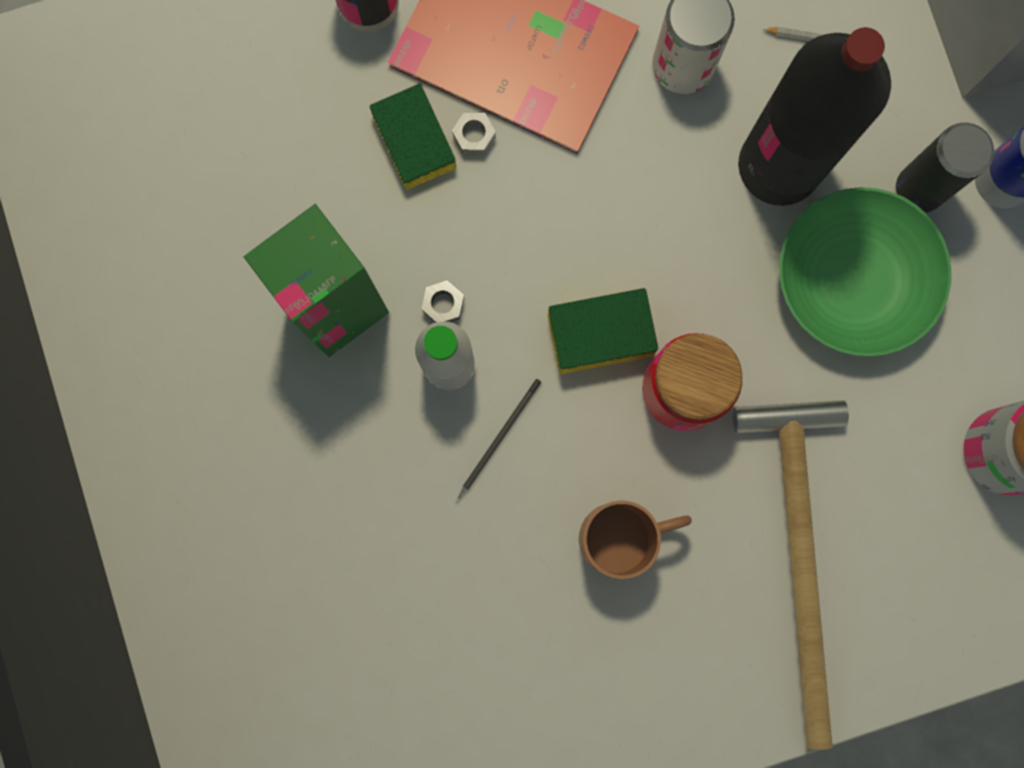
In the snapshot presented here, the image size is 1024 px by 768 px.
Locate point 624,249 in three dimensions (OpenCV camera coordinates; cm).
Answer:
(11.6, -13.8, 126.2)

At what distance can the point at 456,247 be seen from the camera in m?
1.263

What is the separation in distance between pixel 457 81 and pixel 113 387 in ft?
1.545

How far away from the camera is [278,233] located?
3.439 feet

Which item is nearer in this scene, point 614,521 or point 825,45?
point 825,45

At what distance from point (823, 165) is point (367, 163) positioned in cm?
46.0

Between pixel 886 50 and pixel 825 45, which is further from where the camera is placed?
pixel 886 50

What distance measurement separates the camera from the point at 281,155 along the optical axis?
1.275 meters

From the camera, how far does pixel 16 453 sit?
3.577 feet

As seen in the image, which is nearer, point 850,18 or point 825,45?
point 825,45

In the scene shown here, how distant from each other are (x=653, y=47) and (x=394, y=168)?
0.300 metres

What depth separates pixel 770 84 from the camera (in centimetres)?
128.4

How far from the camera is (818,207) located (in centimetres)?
123.3

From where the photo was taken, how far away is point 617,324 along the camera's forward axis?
1.212 metres

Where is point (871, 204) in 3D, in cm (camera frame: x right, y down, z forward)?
(36.3, -18.1, 124.2)

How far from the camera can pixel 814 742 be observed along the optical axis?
1179mm

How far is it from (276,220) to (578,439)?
15.10 inches
